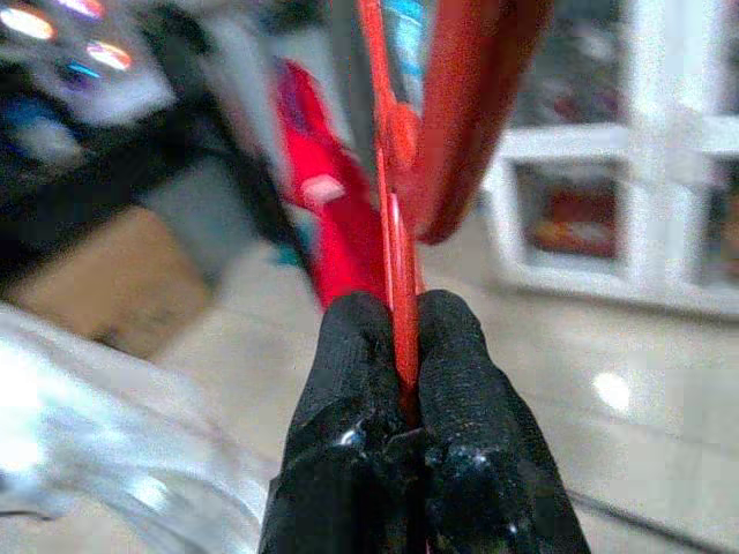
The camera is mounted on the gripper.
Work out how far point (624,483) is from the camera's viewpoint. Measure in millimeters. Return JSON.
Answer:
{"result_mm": 838}
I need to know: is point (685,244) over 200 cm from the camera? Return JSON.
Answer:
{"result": false}
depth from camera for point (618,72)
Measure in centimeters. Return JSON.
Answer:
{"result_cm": 86.2}
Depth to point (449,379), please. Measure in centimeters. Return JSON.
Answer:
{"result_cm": 6.7}
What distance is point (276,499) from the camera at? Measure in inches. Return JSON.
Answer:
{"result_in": 2.2}
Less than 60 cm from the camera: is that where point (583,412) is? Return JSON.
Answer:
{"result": false}
